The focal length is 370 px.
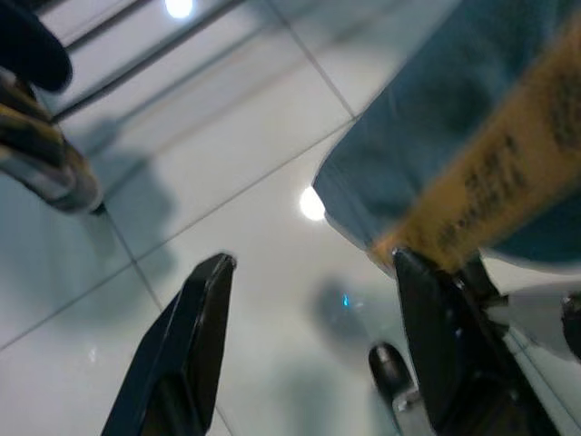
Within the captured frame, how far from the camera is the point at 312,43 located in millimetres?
788

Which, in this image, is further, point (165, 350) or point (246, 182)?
point (246, 182)

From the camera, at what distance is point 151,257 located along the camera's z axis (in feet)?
2.44

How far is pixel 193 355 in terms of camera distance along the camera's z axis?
0.07 meters

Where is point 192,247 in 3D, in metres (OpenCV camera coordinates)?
(-0.204, 0.061, 0.741)

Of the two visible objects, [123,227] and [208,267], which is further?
[123,227]

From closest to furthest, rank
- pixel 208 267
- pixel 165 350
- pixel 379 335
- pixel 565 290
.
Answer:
pixel 165 350 < pixel 208 267 < pixel 565 290 < pixel 379 335

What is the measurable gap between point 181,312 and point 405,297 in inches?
2.47

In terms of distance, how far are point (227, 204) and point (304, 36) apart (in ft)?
1.30

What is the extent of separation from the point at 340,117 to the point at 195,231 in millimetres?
375

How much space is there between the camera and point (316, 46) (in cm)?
78.7

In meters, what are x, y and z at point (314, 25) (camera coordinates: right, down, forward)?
(0.043, -0.410, 0.793)

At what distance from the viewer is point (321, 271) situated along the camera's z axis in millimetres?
703

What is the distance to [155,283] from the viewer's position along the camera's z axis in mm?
734

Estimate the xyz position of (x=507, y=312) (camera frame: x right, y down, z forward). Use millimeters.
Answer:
(334, 151, 581)

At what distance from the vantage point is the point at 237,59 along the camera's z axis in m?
0.78

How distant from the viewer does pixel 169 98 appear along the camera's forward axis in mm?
781

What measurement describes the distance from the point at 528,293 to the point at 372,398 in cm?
32.4

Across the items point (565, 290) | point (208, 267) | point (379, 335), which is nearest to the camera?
point (208, 267)

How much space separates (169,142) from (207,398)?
2.497 feet

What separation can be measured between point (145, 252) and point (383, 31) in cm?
68.0

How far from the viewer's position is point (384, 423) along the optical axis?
0.66m
